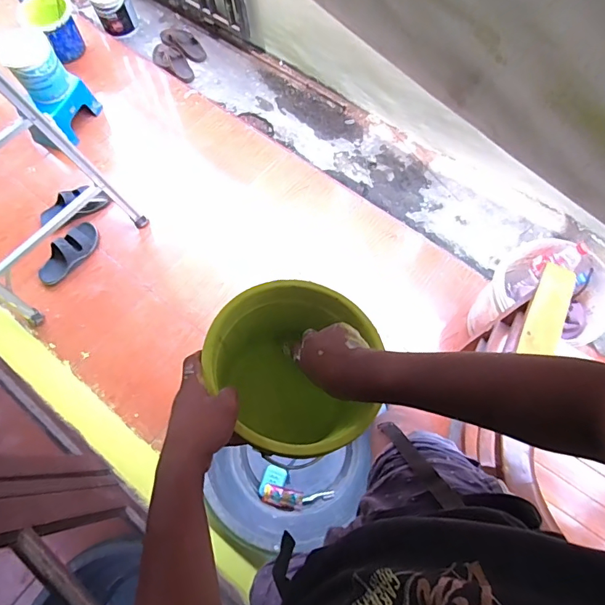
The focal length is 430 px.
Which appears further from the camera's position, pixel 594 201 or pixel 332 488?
pixel 332 488

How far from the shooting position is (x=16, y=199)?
1.914m

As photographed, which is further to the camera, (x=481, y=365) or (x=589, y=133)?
(x=589, y=133)

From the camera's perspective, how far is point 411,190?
1911 millimetres

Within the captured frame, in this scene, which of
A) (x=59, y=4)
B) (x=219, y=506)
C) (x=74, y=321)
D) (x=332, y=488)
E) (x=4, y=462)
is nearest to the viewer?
(x=4, y=462)

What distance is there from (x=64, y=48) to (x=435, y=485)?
8.763 ft

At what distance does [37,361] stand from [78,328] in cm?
17.8

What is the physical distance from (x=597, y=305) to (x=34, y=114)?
1799 millimetres

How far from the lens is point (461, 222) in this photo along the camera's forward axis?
5.917ft

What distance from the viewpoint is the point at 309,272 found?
1750mm

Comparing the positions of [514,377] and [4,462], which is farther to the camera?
[4,462]

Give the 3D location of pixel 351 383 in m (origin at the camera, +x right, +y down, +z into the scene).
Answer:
(0.055, 0.092, 0.491)

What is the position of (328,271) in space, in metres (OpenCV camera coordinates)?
(0.104, -0.127, 1.772)

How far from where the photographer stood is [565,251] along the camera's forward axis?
1.309 m

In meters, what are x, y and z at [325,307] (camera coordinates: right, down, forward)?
(0.032, 0.006, 0.599)

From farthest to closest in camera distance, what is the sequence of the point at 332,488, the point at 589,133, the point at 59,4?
the point at 59,4 > the point at 332,488 > the point at 589,133

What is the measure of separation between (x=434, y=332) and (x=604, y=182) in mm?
1242

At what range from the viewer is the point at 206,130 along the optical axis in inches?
83.75

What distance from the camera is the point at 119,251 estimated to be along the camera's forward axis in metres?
1.751

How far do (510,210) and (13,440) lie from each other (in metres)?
2.155

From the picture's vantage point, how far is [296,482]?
54.74 inches

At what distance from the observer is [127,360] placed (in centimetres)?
164.1

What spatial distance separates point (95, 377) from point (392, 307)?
3.828 feet
